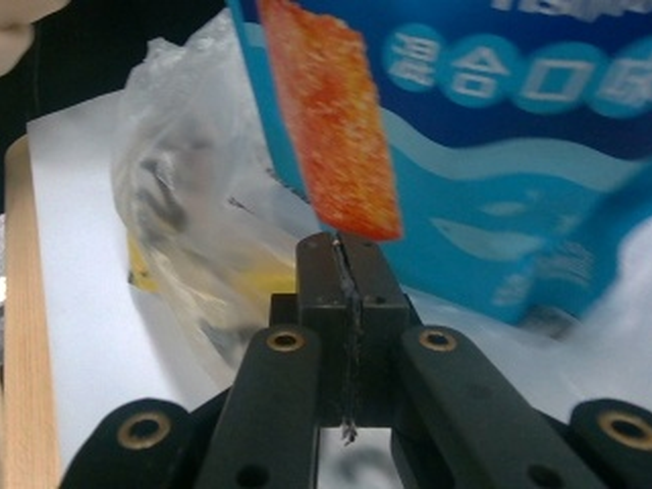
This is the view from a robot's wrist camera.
For the pouch @ (528, 153) versus the spot at (306, 298), the deeper object is the pouch @ (528, 153).
For the spot at (455, 182) versus the spot at (553, 123), the deeper object is the spot at (455, 182).
For the spot at (33, 243) versus the spot at (606, 98), the deeper object is the spot at (33, 243).
For the spot at (231, 324) versus the spot at (365, 347), the deeper object is the spot at (231, 324).
From the pouch @ (528, 153) to the spot at (231, 324) it is 11.4 centimeters.
distance from the spot at (365, 347) to the spot at (306, 298) is roughly 1.4 centimeters
